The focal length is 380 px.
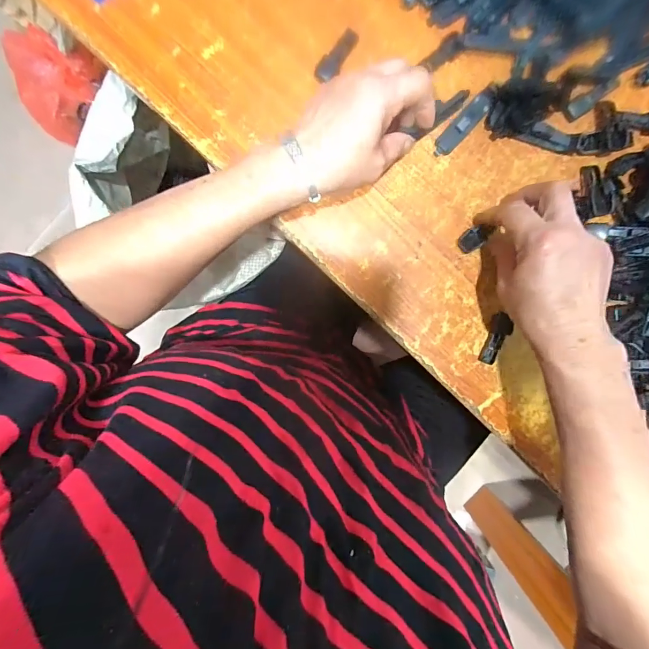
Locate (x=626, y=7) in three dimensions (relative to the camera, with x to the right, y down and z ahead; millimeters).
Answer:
(264, -277, 329)

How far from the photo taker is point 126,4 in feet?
1.087

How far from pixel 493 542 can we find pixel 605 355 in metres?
0.763

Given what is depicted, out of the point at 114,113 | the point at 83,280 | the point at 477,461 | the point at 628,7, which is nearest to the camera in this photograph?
the point at 83,280

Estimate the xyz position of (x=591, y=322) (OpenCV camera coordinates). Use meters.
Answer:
(0.194, -0.002, 0.273)

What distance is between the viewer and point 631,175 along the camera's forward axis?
0.358 meters

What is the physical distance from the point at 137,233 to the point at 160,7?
229 millimetres

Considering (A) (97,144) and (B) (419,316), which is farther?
(A) (97,144)

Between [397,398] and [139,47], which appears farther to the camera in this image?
[397,398]

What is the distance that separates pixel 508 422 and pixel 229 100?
407 mm

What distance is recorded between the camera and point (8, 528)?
0.399 ft

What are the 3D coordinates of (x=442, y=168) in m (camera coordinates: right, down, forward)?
(0.110, -0.147, 0.353)

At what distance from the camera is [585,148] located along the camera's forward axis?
347 mm

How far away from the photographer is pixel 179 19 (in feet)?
1.097

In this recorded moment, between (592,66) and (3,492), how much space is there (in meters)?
0.505

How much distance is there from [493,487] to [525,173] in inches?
34.90

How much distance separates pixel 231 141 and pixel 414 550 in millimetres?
351

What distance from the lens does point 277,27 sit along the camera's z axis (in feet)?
1.109

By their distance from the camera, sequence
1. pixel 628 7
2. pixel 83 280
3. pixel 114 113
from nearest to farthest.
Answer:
pixel 83 280 → pixel 628 7 → pixel 114 113

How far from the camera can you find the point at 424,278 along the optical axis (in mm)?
360

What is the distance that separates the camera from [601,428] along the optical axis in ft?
0.851

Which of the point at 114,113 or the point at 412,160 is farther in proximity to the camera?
the point at 114,113

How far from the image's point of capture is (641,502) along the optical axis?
0.251m
